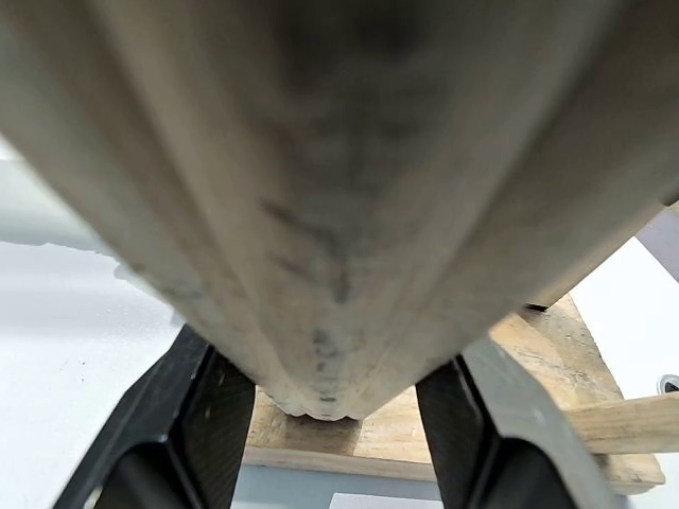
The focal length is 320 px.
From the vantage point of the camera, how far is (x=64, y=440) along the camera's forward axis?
0.415 ft

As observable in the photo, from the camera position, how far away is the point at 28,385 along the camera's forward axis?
136mm

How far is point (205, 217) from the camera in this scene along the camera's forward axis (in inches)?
1.54

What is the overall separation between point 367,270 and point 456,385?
3.5 centimetres

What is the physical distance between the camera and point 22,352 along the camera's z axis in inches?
5.68

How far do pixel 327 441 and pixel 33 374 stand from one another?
13.3cm

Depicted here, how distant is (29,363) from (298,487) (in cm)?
13.1

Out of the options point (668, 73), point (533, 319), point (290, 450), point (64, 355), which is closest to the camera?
point (668, 73)

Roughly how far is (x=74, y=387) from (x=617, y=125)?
189 mm

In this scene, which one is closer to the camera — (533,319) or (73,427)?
(73,427)

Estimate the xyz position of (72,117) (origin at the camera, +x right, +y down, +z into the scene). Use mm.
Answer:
(-26, -15, 31)

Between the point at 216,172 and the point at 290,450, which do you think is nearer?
the point at 216,172

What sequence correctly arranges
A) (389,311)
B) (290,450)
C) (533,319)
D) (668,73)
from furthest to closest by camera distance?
(533,319), (290,450), (389,311), (668,73)

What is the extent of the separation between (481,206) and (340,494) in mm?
133

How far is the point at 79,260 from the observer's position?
0.180 meters

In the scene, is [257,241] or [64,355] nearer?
[257,241]

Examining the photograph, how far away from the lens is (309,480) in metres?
0.130

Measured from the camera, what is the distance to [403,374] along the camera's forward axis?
72mm

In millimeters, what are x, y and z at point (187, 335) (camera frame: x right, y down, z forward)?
(-32, 13, 69)

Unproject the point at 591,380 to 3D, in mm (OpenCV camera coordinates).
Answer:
(138, 58, 175)

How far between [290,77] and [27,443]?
171 millimetres

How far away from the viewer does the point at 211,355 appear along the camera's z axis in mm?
65

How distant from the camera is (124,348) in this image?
0.508 ft
